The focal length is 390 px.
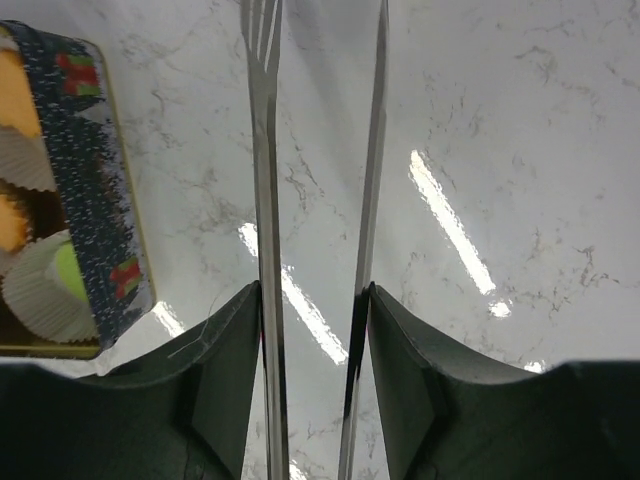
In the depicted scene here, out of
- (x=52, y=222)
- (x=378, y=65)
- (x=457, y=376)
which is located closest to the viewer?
(x=457, y=376)

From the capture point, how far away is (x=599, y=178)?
0.202 metres

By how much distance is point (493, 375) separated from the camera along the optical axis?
66mm

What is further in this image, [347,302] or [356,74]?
[347,302]

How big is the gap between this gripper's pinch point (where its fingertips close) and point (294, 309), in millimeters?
104

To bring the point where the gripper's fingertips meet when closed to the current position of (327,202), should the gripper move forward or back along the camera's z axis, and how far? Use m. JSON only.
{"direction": "forward", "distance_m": 0.076}

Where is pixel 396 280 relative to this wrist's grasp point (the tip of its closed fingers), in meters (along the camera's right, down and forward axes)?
(0.049, 0.003, 0.086)

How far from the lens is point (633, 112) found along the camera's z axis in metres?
0.190

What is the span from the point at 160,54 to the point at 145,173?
68 mm

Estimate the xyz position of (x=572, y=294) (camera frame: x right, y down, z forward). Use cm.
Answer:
(14.6, 3.1, 22.3)

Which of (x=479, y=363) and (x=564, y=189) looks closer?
(x=479, y=363)

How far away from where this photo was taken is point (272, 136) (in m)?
0.217

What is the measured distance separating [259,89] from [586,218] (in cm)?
19.0

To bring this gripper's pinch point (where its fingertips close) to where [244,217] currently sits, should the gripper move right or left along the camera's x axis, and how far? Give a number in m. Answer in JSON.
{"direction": "left", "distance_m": 0.042}

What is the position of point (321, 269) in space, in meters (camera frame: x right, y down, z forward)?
(0.002, 0.017, 0.239)

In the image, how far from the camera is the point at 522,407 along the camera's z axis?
0.141 feet

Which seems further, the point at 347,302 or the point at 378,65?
the point at 347,302

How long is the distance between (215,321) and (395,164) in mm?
143

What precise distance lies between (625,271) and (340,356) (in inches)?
6.76

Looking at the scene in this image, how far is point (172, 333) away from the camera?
26.9cm

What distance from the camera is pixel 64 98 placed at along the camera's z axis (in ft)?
0.607

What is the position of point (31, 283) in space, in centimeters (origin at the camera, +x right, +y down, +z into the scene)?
(-18.1, 2.7, 24.4)

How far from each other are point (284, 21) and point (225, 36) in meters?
0.032

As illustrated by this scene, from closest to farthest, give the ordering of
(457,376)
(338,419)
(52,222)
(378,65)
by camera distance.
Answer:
(457,376), (378,65), (52,222), (338,419)

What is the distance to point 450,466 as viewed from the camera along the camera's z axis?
0.064 meters

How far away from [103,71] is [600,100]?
26.0 centimetres

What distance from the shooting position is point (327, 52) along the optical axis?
0.200 meters
